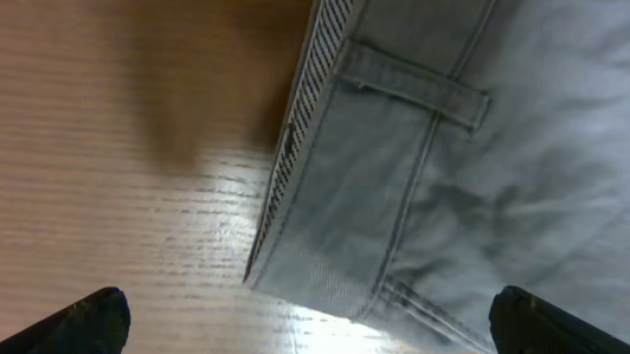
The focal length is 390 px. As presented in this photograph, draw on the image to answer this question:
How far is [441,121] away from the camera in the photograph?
14.0 centimetres

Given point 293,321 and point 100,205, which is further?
point 293,321

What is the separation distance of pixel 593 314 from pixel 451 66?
0.436 feet

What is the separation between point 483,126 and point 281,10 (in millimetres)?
83

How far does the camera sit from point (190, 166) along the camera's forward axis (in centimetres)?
14.0

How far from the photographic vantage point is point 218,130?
5.37 inches

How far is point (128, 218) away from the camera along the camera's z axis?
0.145 meters

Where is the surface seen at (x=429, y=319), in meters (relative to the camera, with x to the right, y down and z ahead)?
(0.049, 0.061, 0.164)

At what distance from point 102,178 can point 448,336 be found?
156 millimetres

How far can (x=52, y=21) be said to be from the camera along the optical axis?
4.79 inches

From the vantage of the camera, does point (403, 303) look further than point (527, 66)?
Yes

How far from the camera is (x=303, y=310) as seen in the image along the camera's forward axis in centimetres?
16.4

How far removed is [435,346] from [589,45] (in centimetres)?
13.4

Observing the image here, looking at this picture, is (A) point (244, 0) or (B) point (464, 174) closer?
(A) point (244, 0)

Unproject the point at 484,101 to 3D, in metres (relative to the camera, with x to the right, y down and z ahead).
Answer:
(0.062, -0.028, 0.139)

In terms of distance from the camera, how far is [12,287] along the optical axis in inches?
5.96

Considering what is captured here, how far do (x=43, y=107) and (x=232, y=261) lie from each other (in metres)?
0.087

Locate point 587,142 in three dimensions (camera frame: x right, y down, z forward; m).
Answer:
(0.104, -0.013, 0.146)

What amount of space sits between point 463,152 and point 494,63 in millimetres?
33

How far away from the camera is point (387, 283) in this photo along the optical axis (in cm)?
15.7

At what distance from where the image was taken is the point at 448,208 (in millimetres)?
151
